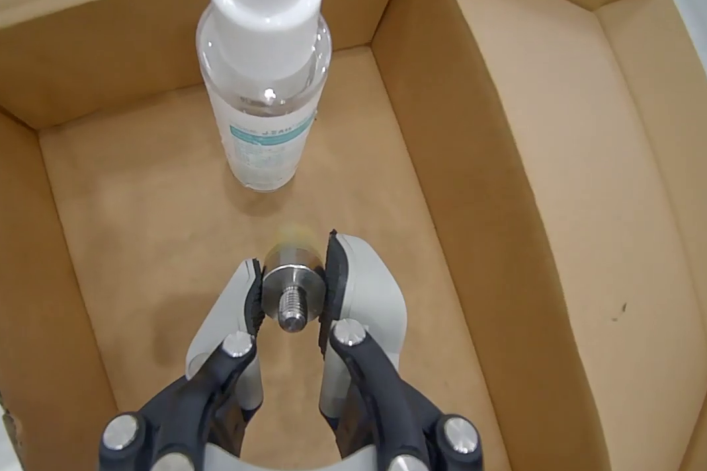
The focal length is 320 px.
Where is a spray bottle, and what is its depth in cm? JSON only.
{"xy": [264, 34], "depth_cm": 7.1}
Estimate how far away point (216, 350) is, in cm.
8.6
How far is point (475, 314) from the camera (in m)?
0.181
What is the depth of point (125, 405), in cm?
16.4
